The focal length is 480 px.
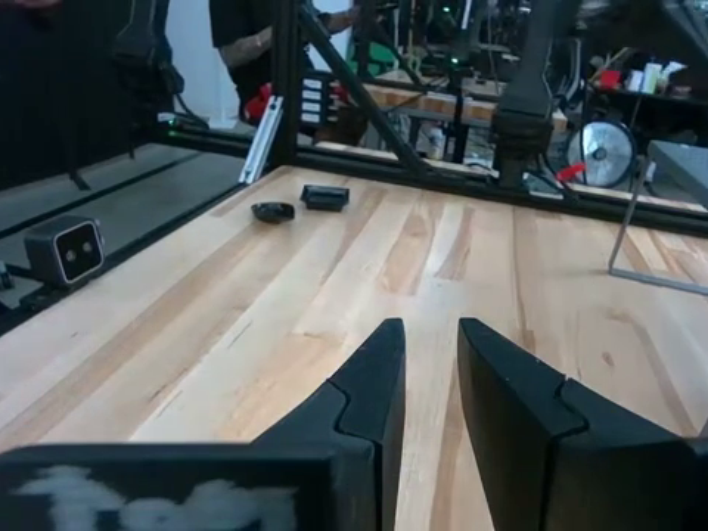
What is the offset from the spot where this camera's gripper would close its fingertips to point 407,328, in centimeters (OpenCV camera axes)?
(2.6, 3.5, 30.1)

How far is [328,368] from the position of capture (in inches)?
13.91

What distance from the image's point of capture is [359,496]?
0.047 m

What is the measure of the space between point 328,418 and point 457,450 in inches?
10.19

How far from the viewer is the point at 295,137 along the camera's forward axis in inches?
30.53

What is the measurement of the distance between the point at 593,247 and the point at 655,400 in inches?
11.51

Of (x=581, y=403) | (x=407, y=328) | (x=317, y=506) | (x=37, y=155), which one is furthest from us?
(x=37, y=155)

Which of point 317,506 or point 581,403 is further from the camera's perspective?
point 581,403

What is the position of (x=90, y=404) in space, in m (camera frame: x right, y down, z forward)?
(-0.161, 0.086, 0.309)

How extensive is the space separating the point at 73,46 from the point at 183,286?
10.762 ft

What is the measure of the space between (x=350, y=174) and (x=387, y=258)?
11.60 inches

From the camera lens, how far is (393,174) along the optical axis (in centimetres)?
76.0

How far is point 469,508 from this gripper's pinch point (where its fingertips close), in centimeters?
19.6

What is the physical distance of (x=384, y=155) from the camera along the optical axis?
0.832 meters

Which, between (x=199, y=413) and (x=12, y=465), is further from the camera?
(x=199, y=413)

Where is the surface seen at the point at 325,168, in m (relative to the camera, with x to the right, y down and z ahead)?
(-0.045, -0.156, 0.786)

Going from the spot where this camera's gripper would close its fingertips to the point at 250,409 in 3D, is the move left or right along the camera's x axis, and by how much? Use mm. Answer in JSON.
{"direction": "left", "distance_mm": 86}

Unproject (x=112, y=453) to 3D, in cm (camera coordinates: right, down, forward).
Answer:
(-1.7, 1.4, 3.6)

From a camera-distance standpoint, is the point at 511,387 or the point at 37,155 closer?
the point at 511,387

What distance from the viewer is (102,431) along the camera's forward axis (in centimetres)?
29.1

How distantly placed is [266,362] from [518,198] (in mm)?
502

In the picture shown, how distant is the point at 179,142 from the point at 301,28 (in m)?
0.300

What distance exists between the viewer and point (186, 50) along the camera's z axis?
3707mm

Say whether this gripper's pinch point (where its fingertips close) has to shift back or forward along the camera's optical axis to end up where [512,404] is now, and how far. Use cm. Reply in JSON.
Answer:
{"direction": "back", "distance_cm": 3.8}

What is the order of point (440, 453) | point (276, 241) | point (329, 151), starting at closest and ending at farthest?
point (440, 453) → point (276, 241) → point (329, 151)

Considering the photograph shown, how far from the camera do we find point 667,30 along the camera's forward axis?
365 mm

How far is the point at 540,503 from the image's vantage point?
62 mm
